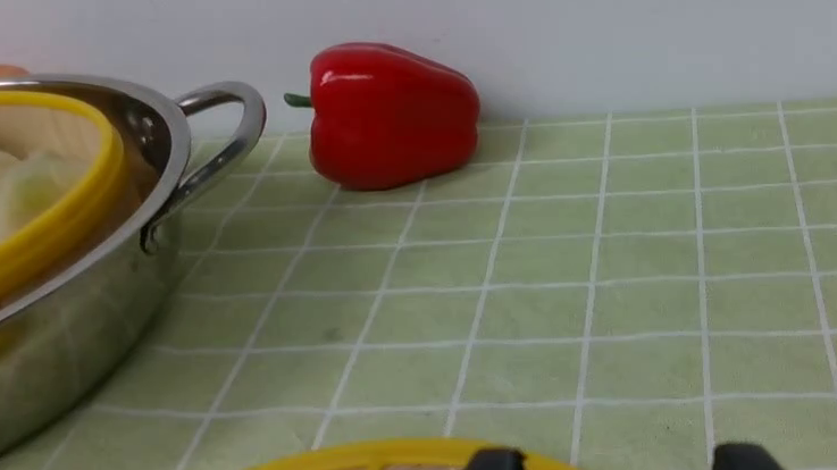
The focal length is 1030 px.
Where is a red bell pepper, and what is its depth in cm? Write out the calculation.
Pixel: (394, 103)
Edges: (310, 133), (471, 85)
Apparent span = sqrt((471 - 310)^2 + (133 - 85)^2) = 168 px
Actual span ≈ 8.5 cm
Depth = focal length * actual span / apparent span = 1030 * 8.5 / 168 = 52.1 cm
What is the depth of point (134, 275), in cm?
36.8
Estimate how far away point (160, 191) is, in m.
0.36
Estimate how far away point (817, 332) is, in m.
0.36
